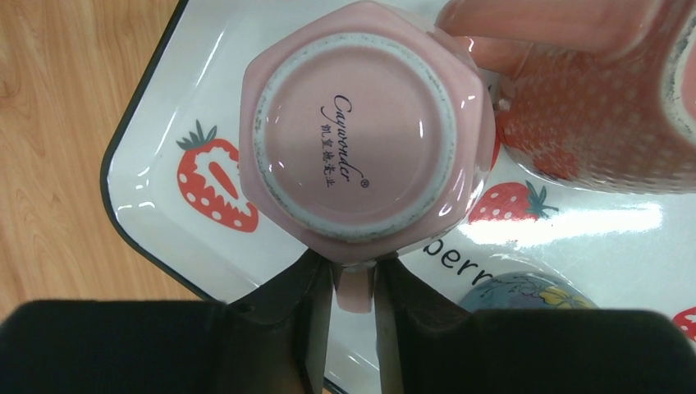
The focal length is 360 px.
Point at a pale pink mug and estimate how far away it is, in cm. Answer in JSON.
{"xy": [353, 131], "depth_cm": 8.7}
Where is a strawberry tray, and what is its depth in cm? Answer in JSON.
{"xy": [164, 139], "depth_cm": 20.7}
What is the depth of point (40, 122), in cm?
22.3
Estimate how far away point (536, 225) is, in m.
0.187
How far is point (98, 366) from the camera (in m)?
0.030
